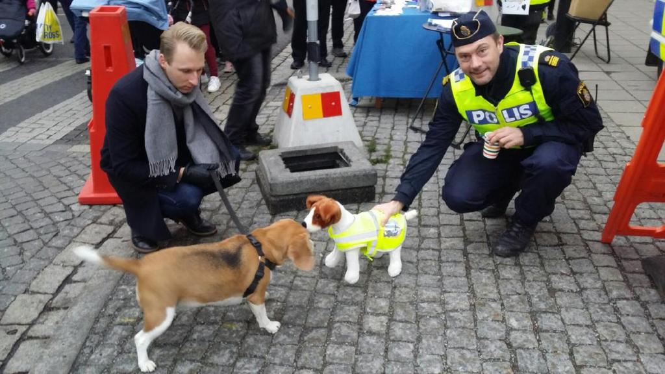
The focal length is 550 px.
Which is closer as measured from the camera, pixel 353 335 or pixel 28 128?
pixel 353 335

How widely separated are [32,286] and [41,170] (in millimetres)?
1980

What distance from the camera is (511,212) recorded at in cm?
424

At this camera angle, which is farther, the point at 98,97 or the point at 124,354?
the point at 98,97

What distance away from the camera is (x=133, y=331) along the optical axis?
3.06 meters

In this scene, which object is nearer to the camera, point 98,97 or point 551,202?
point 551,202

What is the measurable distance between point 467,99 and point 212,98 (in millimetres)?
4253

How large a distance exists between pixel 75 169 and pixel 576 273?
432 cm

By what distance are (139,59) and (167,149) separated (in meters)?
3.64

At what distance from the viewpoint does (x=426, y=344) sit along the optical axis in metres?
2.93

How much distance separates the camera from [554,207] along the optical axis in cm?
383

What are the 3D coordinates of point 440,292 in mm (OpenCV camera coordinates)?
(654, 638, 3344)

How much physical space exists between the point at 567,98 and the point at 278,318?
2.12m

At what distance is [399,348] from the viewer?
2.91 metres

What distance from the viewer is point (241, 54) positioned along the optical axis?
4922mm

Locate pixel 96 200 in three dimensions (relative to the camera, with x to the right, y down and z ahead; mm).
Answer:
(-1895, 107, 4438)

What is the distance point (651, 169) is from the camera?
3.52 metres

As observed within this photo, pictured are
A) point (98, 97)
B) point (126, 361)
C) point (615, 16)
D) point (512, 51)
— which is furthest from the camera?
point (615, 16)

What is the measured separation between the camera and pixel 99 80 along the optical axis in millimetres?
4238

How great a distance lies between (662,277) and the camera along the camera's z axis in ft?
10.7

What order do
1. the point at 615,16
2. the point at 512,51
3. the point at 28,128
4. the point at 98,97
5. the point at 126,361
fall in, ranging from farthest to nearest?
1. the point at 615,16
2. the point at 28,128
3. the point at 98,97
4. the point at 512,51
5. the point at 126,361

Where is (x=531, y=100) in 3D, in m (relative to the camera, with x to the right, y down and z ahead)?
(1.20, -0.52, 3.34)

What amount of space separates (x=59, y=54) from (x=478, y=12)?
864cm
